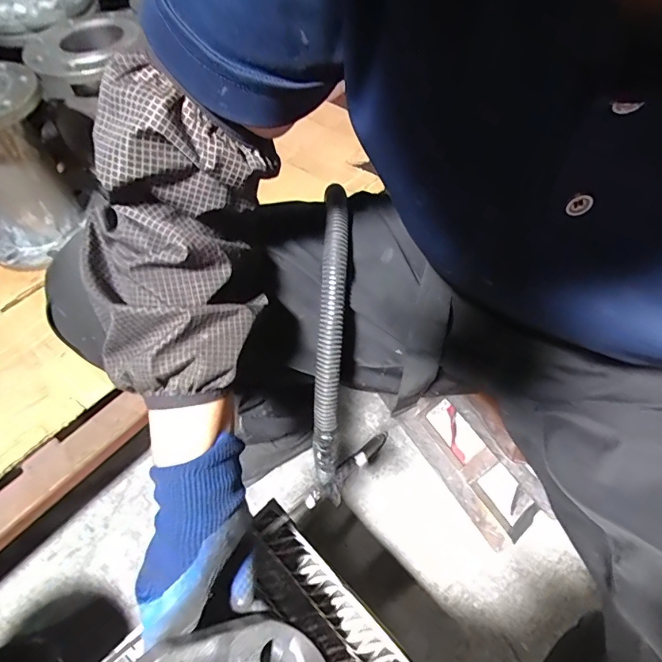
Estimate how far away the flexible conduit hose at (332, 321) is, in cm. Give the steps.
Edge pixels: (338, 185), (322, 495)
Physical size ~ 28.0 cm
Size in pixels = sqrt((338 - 322)**2 + (495 - 185)**2) = 310 px
Focal length ~ 440 px
Depth = focal length * physical size / size in pixels = 440 * 28.0 / 310 = 39.7 cm
